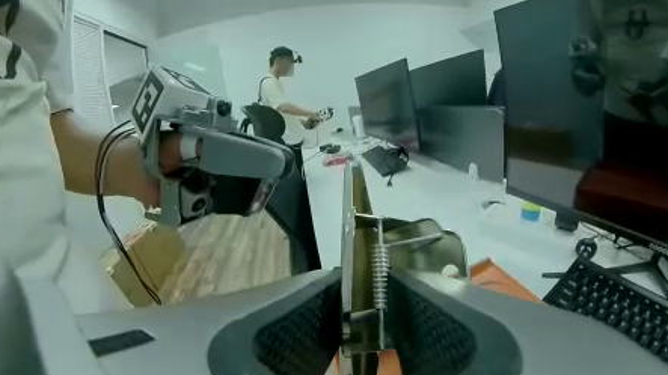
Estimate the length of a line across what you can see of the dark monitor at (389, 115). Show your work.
Physical size: about 37.2 cm
Edge pixels: (380, 68), (395, 144)
Size in the image = sqrt((395 - 380)^2 + (144 - 68)^2) = 77 px
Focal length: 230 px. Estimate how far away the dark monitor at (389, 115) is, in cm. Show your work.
Depth = focal length * physical size / size in the image = 230 * 37.2 / 77 = 111.1 cm
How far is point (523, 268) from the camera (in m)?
0.359
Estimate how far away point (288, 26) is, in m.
2.875
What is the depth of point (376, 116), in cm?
125.0
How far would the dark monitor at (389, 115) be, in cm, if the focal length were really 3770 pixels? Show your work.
Depth = focal length * physical size / size in the image = 3770 * 37.2 / 77 = 1821.4 cm
